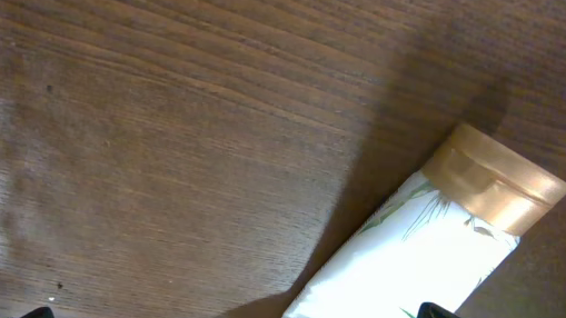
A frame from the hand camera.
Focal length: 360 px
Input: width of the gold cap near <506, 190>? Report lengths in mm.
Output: 27mm
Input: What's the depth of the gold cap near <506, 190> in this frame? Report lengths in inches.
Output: 5.3in
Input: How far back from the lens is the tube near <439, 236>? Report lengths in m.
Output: 0.150m
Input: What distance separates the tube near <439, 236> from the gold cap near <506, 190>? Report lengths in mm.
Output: 29mm
